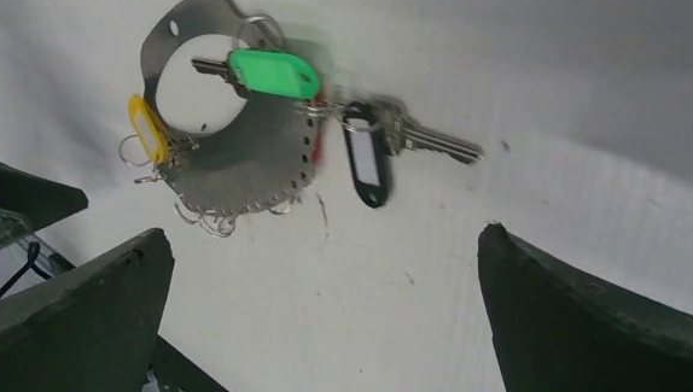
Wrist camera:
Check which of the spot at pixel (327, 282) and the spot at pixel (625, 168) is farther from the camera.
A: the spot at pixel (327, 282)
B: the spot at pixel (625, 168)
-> A
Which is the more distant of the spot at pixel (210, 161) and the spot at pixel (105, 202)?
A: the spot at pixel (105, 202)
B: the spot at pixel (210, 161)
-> A
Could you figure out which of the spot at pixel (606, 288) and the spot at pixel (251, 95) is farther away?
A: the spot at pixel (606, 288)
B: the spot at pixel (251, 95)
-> B
